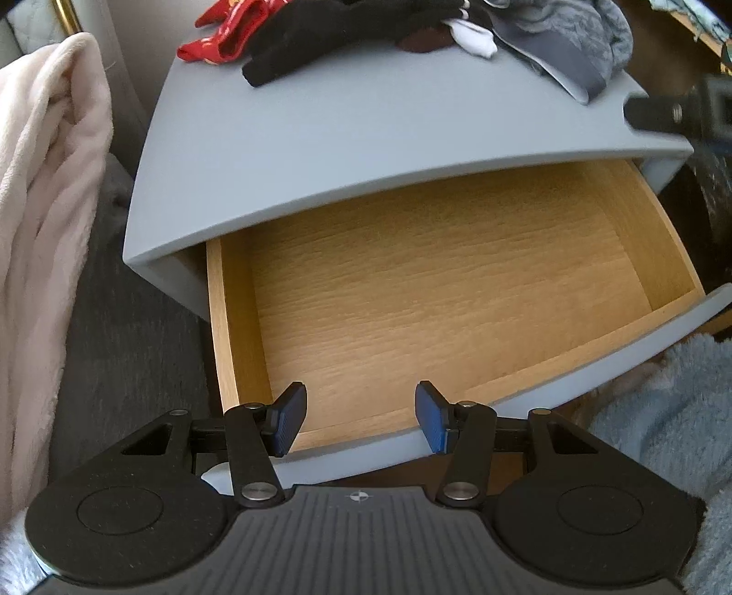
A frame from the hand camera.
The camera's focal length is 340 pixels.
<question>the spot at (248, 90) further from lens than the spot at (454, 319)</question>
<answer>no</answer>
<question>What distance separates the spot at (411, 176) from the spot at (394, 140)?</question>
<answer>That's roughly 1.0 inches.</answer>
<question>Check whether the distance from the camera to the spot at (359, 86) exceeds 5 inches.</question>
<answer>yes</answer>
